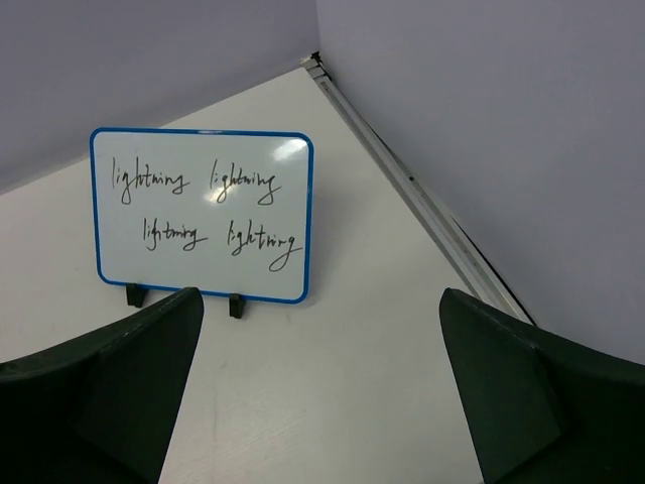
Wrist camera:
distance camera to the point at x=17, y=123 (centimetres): 64.5
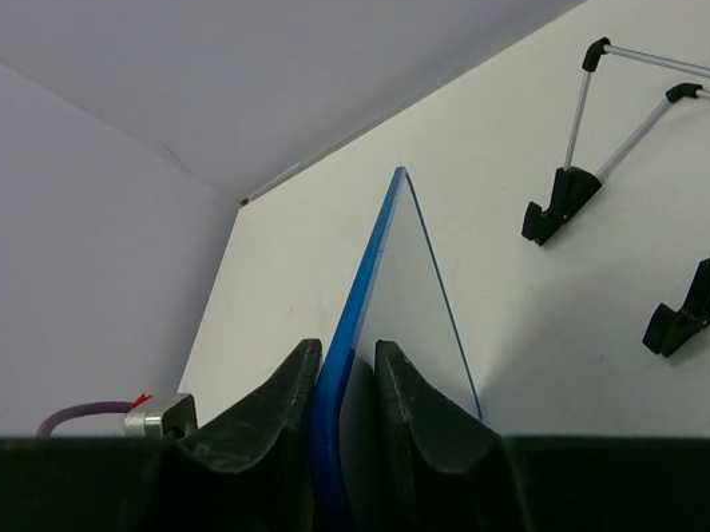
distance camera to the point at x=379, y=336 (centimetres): 16.4
